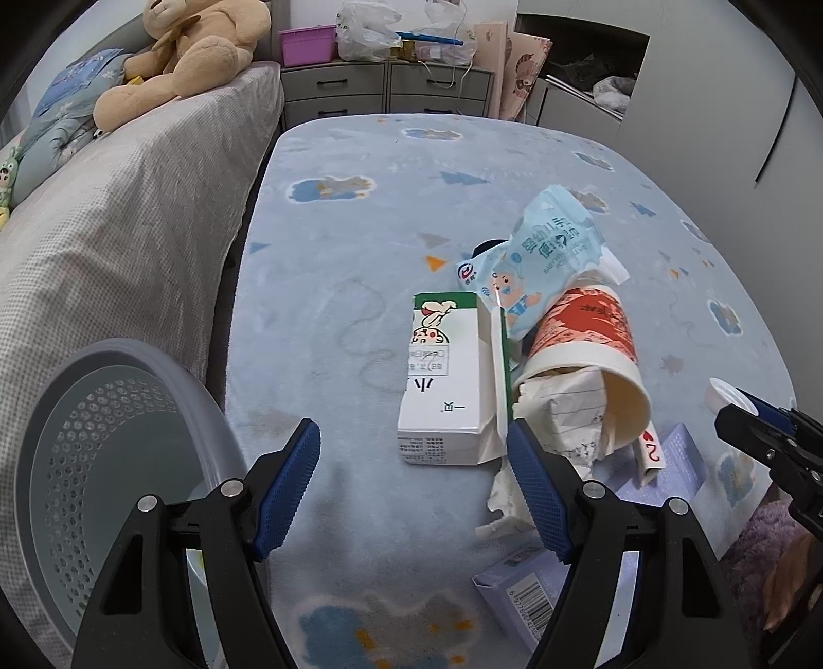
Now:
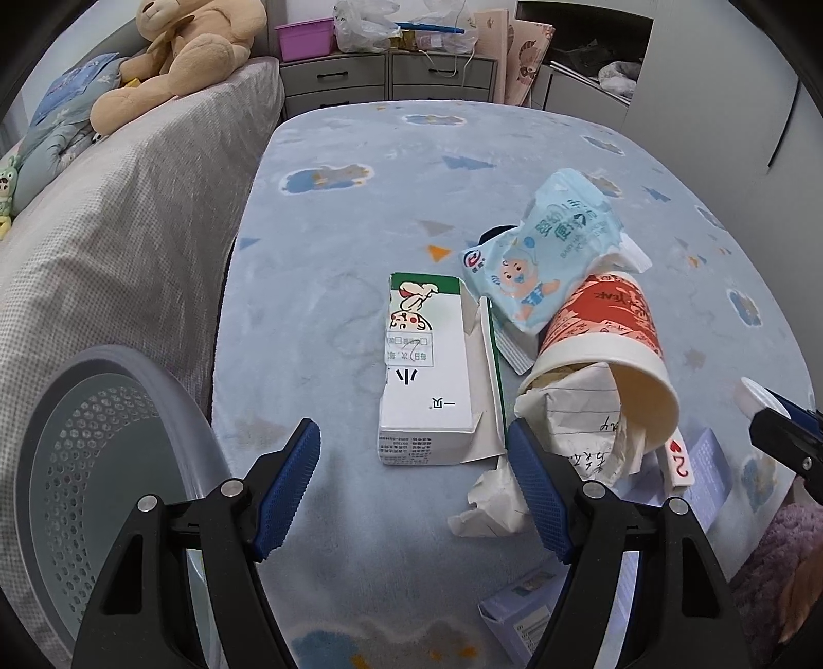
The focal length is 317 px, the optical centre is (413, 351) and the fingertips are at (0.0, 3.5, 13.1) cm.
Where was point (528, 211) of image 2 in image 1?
[516, 227]
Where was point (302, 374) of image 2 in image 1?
[312, 369]
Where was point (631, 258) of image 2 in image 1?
[610, 272]
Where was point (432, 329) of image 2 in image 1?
[449, 342]
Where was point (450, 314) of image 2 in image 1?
[465, 329]
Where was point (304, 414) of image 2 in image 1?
[309, 411]
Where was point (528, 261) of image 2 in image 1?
[514, 274]
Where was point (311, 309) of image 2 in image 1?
[320, 311]
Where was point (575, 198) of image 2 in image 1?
[560, 216]
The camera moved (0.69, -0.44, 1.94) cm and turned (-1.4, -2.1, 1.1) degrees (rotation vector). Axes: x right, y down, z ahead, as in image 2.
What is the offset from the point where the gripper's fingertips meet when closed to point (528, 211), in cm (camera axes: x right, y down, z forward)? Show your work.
Match in image 1: (516, 227)
Lens distortion: too large to triangulate
Estimated depth ≈ 15.3 cm
Right of the camera ≈ 6.3 cm
Down from the camera ≈ -7.6 cm
From the fingertips = (right, down, depth) − fingertips = (6.3, -7.6, 15.3) − (0.0, 3.5, 13.1) = (6.3, -11.1, 2.2) cm
Between the fingers? no
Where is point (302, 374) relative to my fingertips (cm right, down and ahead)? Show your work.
Match in image 1: (312, 369)
Lens distortion: too large to triangulate
Estimated depth ≈ 15.6 cm
Right of the camera ≈ -5.7 cm
Down from the camera ≈ 1.2 cm
From the fingertips = (right, down, depth) − fingertips = (-5.7, 1.2, 15.6) − (0.0, 3.5, 13.1) = (-5.7, -2.3, 2.5) cm
Between the fingers? no
